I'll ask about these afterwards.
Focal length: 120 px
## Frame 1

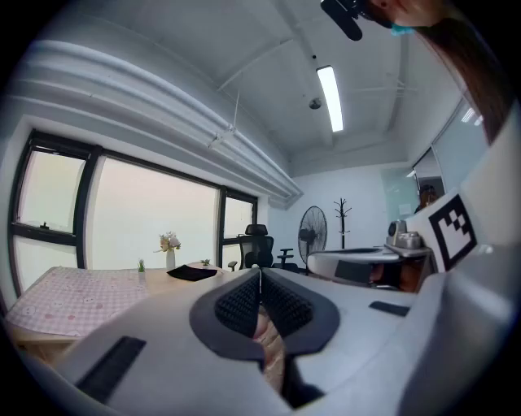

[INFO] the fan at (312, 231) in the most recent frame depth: 1.59 meters
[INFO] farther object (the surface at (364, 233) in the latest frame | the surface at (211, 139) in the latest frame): the surface at (364, 233) in the latest frame
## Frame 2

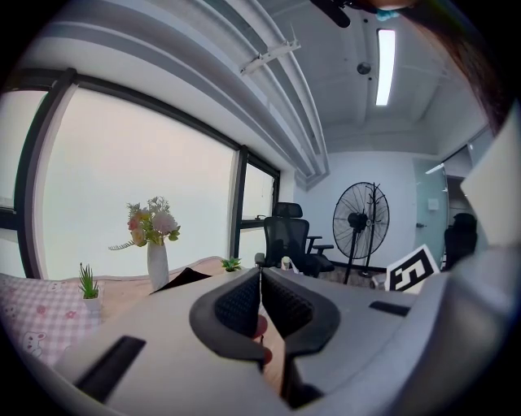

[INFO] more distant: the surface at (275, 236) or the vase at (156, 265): the surface at (275, 236)
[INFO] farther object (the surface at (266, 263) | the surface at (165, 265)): the surface at (266, 263)
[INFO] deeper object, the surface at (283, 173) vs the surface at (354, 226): the surface at (283, 173)
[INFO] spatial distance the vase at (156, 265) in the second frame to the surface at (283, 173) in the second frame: 2.12 meters
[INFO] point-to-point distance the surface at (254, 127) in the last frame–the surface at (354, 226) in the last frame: 1.44 meters
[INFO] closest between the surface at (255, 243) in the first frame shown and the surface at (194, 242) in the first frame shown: the surface at (194, 242) in the first frame shown
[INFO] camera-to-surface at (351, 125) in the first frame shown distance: 2.28 meters
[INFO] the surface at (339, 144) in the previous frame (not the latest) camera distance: 2.86 meters
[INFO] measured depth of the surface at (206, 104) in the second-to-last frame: 1.28 meters
